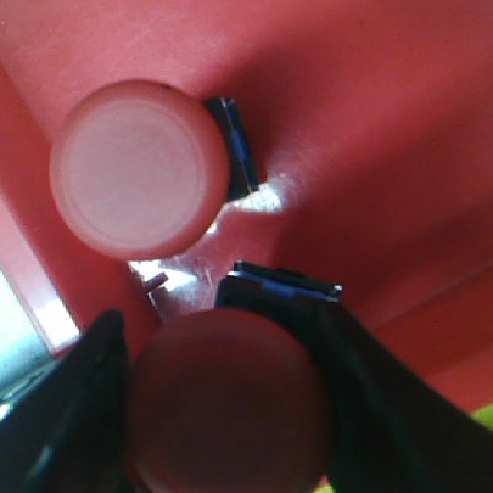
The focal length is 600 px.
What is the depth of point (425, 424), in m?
0.073
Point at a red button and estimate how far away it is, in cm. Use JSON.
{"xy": [140, 158], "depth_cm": 12.3}
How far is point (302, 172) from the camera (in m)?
0.194
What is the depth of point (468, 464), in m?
0.064
